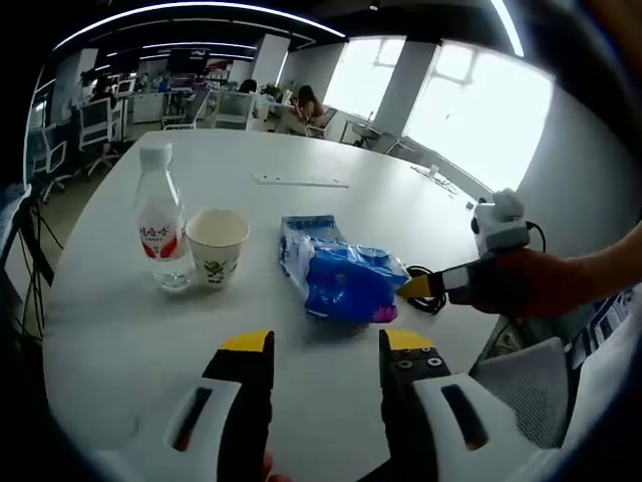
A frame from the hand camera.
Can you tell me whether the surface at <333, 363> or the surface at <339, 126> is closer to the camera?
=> The surface at <333, 363> is nearer.
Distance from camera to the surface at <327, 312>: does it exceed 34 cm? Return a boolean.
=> false
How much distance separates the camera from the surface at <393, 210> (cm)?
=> It's 62.2 cm away.
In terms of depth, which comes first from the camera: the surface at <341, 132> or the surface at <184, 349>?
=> It's the surface at <184, 349>.
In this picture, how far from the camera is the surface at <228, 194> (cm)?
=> Looks like 41.3 cm.
